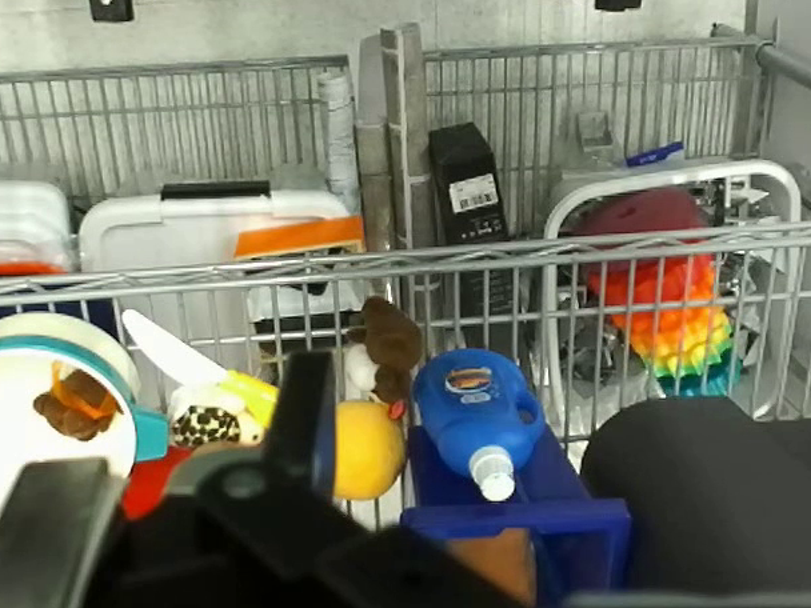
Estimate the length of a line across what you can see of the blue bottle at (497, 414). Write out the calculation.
Physical size ≈ 7.1 cm
Opposite edges: (435, 447), (533, 396)
Size in the image = √((533 - 435)² + (447 - 396)²) = 110 px
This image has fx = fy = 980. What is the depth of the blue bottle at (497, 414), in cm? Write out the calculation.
Depth = focal length · physical size / size in the image = 980 · 7.1 / 110 = 63.3 cm
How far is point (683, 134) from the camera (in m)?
1.304
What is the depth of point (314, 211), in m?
1.039
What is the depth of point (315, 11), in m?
1.250
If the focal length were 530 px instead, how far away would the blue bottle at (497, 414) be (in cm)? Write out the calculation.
Depth = focal length · physical size / size in the image = 530 · 7.1 / 110 = 34.2 cm
